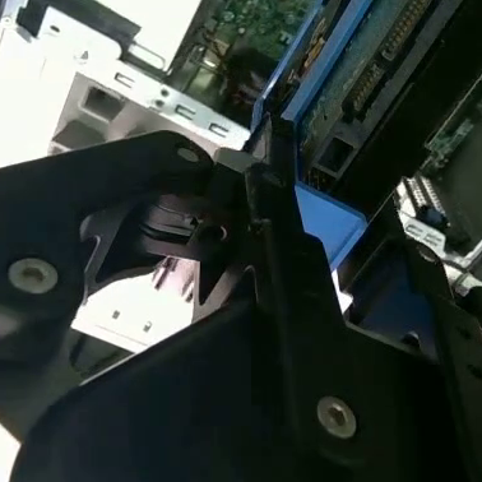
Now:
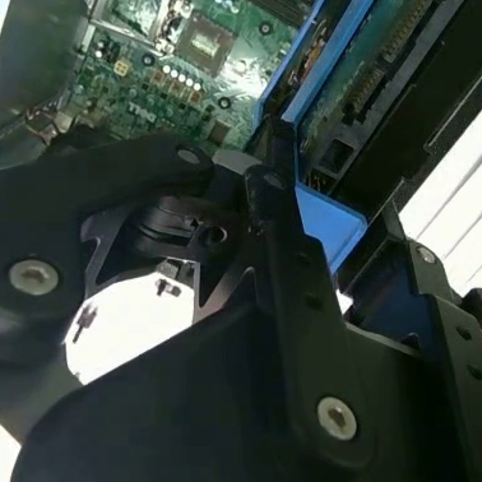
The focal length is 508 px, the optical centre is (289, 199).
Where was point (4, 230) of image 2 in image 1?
on the gripper
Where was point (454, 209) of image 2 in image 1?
out of view
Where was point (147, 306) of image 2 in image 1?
hidden
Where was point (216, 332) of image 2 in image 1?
on the gripper
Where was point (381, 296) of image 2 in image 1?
on the gripper
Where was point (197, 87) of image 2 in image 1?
hidden
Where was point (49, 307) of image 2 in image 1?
on the gripper
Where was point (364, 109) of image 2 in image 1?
moved
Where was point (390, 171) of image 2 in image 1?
moved
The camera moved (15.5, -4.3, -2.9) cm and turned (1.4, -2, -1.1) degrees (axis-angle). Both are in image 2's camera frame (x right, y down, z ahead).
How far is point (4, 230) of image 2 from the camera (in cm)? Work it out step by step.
Match in image 1: it moves with the camera, so can't triangulate
Estimated depth ≈ 7.1 cm
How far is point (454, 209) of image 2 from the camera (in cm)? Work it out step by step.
Match in image 1: out of view, so can't triangulate
Estimated depth ≈ 51.3 cm
